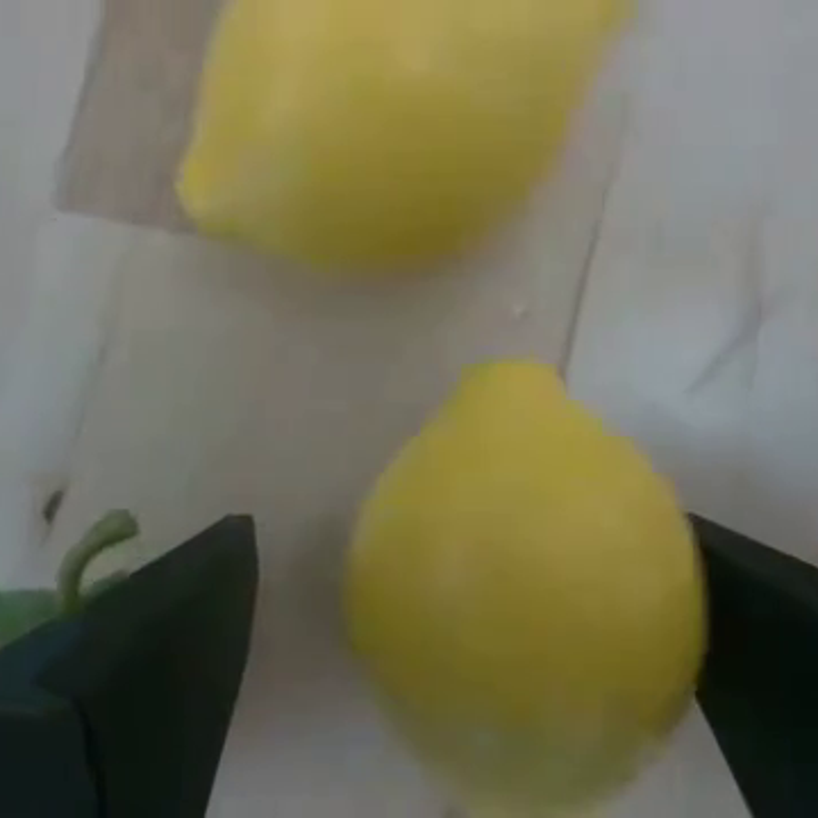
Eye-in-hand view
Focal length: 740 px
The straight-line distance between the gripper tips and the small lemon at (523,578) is 3 cm.
